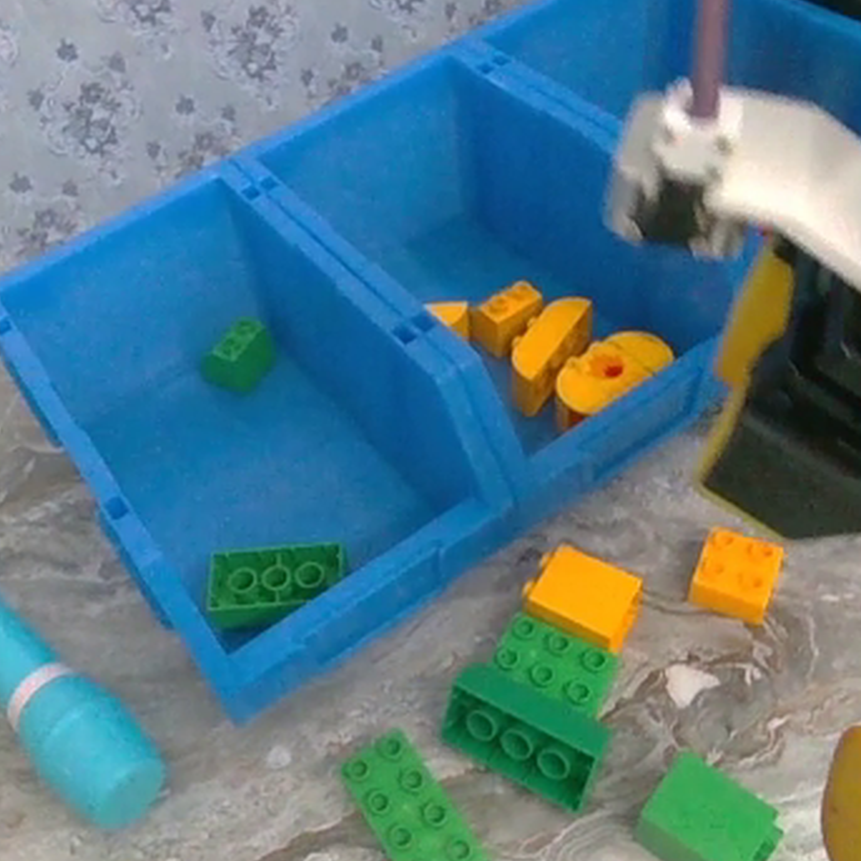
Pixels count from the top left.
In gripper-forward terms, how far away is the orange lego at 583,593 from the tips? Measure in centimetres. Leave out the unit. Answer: 28.1
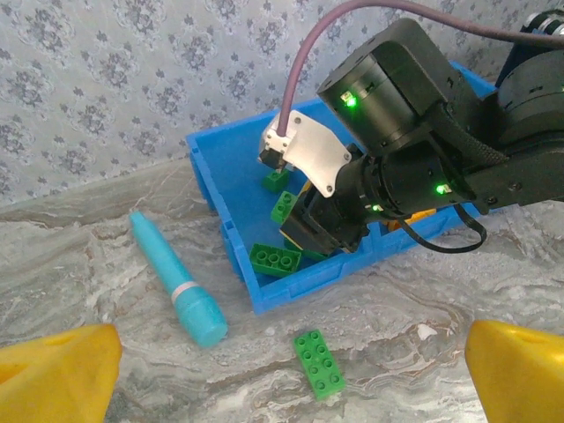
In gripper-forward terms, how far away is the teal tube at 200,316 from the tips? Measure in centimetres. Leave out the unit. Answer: 21.6
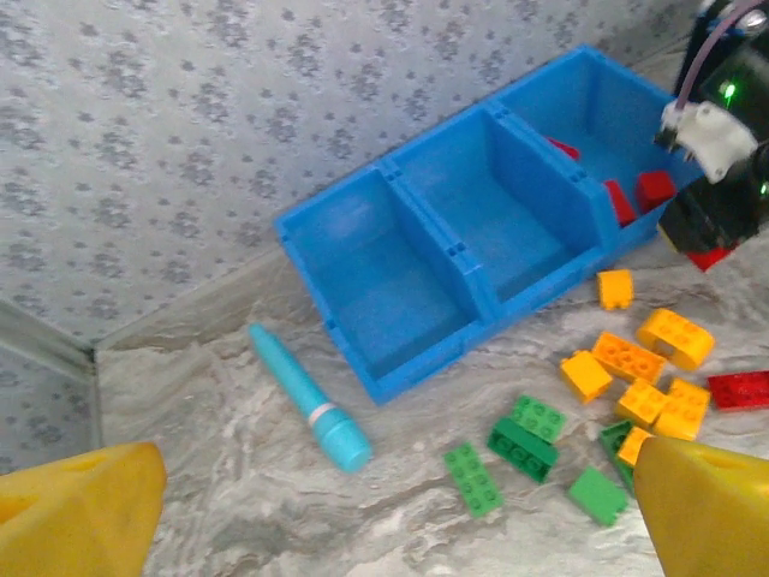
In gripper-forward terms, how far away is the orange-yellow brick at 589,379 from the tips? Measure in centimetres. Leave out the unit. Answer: 31.3
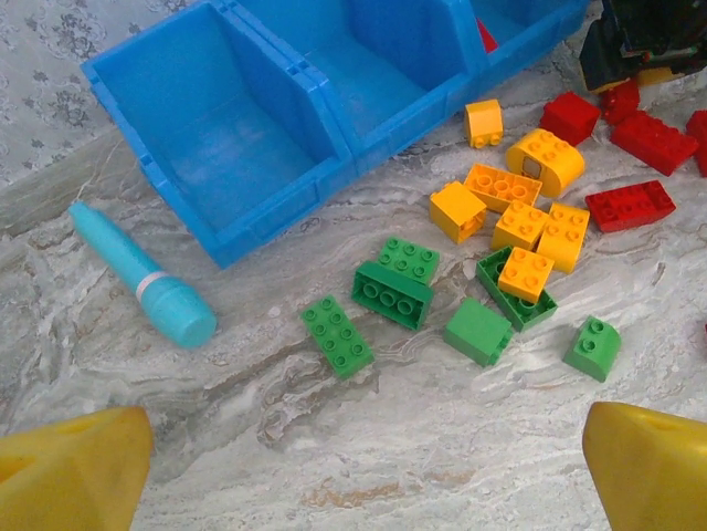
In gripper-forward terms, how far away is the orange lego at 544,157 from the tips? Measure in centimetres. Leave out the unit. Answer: 31.5
